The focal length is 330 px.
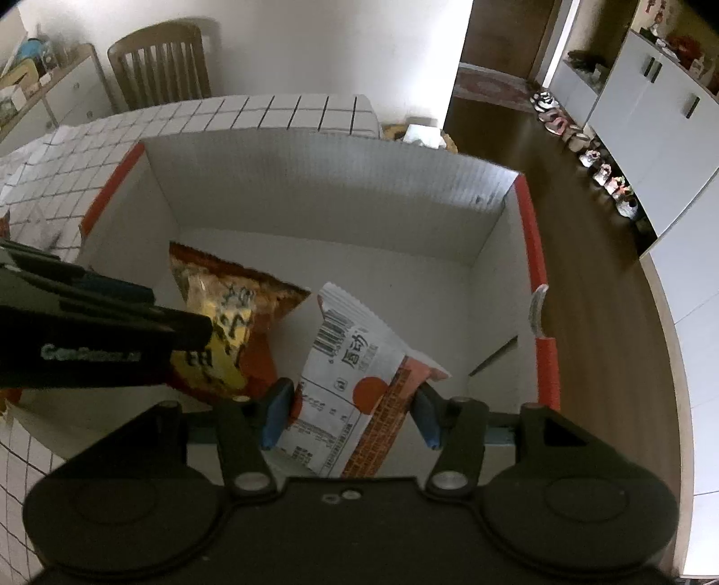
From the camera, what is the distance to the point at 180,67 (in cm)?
78.2

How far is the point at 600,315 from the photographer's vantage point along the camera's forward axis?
1.123 m

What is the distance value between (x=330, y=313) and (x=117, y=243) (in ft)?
0.590

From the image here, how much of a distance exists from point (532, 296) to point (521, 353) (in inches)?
1.16

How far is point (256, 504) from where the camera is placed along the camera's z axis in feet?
0.166

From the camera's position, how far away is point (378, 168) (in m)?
0.212

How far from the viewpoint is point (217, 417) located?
84 mm

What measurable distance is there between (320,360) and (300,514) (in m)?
0.091

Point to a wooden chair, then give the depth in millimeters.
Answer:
[161,68], 796 millimeters

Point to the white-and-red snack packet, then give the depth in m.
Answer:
(355,382), 0.134 m

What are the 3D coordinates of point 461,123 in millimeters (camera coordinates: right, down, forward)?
(625, -1049, 1651)

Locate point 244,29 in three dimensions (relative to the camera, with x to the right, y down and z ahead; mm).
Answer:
(-342, -874, 744)

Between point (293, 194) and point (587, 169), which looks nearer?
point (293, 194)

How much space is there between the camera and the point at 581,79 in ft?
4.878

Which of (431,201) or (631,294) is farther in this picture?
(631,294)

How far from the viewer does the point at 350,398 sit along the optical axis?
133 mm

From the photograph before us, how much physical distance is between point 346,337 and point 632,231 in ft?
6.792

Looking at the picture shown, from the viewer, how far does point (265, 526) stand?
4.4 cm

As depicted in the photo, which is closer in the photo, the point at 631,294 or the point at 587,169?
the point at 631,294
